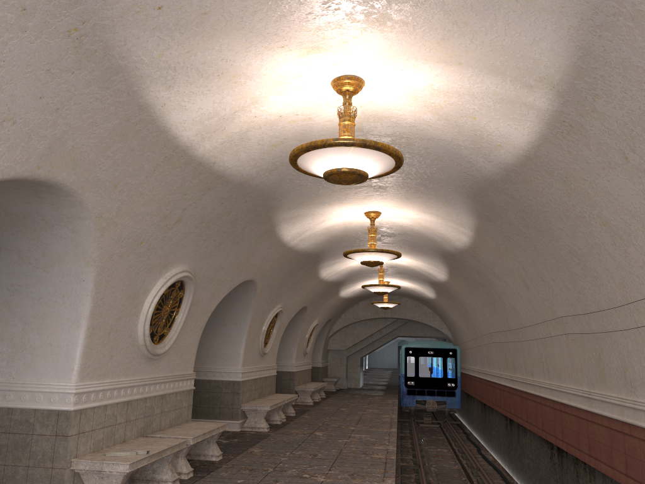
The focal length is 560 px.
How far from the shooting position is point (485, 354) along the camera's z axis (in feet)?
50.6

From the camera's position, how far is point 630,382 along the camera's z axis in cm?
579

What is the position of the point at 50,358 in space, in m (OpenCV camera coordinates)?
(-2.74, 1.18, 5.63)

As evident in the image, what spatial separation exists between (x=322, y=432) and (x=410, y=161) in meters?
6.67

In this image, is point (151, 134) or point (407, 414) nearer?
point (151, 134)

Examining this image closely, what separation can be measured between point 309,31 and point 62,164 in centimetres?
215

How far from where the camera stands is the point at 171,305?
7.41 m

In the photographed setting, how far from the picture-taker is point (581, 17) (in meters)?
3.31

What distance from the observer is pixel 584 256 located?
6001 mm

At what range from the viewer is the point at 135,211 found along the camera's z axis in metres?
5.56

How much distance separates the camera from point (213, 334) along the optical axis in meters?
11.5

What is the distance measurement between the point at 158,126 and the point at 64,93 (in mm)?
1046

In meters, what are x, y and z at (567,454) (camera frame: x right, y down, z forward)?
(3.67, 3.18, 8.36)

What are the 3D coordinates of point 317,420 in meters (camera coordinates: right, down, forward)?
(-0.11, 4.24, 13.32)

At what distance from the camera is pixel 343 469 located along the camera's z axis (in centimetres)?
780

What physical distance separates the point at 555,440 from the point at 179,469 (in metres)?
5.66

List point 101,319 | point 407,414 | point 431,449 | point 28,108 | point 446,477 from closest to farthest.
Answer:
point 28,108 → point 101,319 → point 446,477 → point 431,449 → point 407,414

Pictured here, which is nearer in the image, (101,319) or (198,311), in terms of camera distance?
(101,319)

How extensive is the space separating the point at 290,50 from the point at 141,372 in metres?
4.50

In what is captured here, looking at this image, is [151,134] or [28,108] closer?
[28,108]

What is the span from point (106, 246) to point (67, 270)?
456 mm

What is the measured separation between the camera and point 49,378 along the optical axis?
5594 mm

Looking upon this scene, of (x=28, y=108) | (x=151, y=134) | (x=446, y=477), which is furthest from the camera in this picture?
(x=446, y=477)
